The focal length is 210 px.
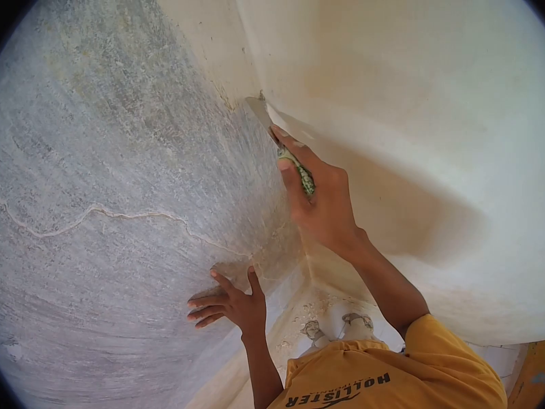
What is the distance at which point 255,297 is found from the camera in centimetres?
38.8

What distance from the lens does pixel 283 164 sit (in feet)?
0.792

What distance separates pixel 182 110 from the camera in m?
0.176

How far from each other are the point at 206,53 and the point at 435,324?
1.513 feet

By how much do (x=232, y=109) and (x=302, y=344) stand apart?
5.100ft

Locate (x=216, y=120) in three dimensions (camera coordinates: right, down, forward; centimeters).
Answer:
(-6.4, -9.5, 21.8)

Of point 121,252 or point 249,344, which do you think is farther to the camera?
point 249,344

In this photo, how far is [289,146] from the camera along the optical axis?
0.772ft

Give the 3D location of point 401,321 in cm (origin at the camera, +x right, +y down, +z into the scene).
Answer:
(22.8, 20.8, 27.8)

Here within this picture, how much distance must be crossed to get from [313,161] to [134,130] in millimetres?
185

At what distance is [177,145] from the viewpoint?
0.619ft

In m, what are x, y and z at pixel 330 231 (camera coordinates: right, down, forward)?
(0.066, 0.031, 0.231)

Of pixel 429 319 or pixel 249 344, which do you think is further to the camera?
pixel 249 344

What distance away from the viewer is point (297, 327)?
52.23 inches

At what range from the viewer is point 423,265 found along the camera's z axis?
39.5cm

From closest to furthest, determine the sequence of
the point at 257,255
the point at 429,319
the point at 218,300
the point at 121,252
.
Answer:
the point at 121,252 → the point at 429,319 → the point at 218,300 → the point at 257,255

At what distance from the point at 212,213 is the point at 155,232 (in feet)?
0.296

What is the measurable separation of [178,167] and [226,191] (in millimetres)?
93

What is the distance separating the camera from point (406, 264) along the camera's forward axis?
16.79 inches

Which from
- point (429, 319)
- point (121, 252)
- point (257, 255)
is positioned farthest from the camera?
point (257, 255)

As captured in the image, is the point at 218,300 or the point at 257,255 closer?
the point at 218,300

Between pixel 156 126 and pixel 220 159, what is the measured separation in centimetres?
10.1

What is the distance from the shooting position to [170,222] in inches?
8.51
